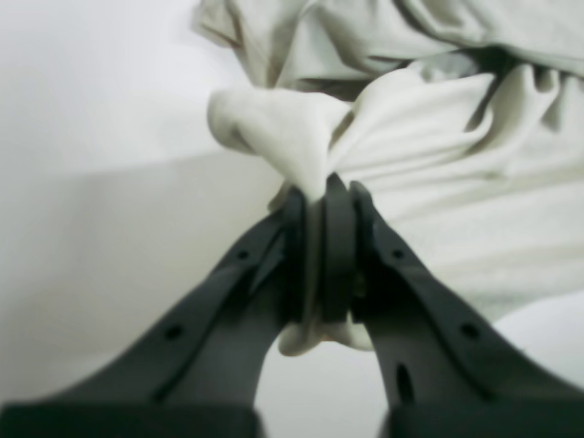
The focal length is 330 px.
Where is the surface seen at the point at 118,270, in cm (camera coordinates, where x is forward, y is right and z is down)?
(20.5, -10.1, 3.0)

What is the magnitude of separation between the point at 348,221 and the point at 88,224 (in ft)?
0.586

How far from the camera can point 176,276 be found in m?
0.201

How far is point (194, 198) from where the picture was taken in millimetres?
204

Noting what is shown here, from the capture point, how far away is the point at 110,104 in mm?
215

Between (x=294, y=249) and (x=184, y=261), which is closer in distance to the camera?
(x=294, y=249)

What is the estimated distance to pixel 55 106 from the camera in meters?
0.218

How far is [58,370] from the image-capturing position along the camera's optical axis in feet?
0.671

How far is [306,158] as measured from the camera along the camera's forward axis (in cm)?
11.0

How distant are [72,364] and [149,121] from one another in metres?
0.150

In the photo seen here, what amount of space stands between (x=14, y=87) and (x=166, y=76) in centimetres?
9.5

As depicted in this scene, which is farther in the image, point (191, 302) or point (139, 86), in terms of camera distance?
point (139, 86)

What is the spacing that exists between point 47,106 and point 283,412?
23.4cm

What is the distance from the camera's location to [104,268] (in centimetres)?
20.6

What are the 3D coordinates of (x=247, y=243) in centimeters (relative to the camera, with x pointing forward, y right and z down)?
(9.3, -1.2, 0.7)

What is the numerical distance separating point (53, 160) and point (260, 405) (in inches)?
7.54

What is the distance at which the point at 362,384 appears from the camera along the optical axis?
18.6 centimetres

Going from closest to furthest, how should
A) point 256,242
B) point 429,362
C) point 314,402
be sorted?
point 429,362, point 256,242, point 314,402

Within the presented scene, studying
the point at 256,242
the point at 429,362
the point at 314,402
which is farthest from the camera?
the point at 314,402

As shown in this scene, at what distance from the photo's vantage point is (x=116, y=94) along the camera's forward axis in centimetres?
21.5

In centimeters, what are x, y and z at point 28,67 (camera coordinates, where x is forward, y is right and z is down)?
(22.2, -16.3, -9.4)

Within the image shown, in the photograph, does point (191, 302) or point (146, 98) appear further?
point (146, 98)

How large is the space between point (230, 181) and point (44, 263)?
0.393 ft
